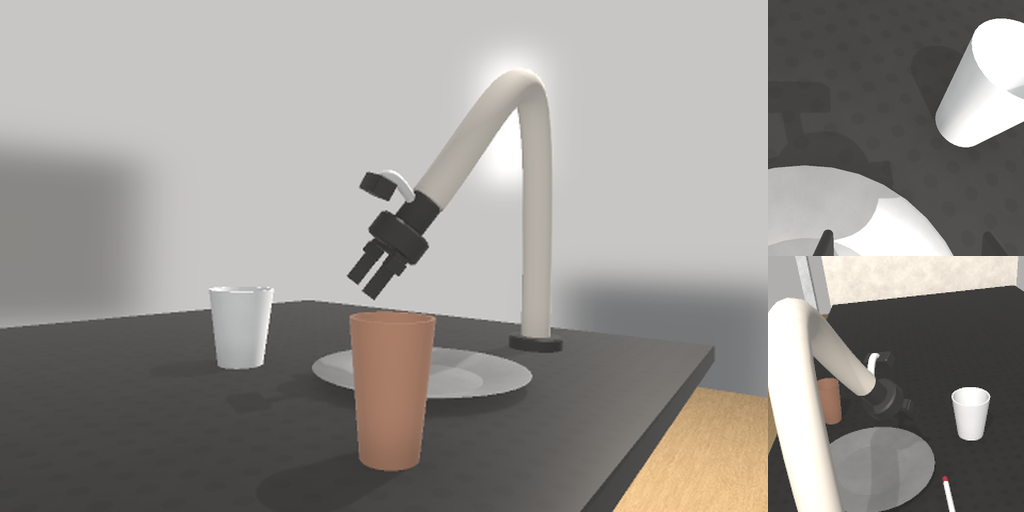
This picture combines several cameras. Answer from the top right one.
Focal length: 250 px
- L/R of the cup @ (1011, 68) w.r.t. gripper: Right.
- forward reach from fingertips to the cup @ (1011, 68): 0.150 metres.
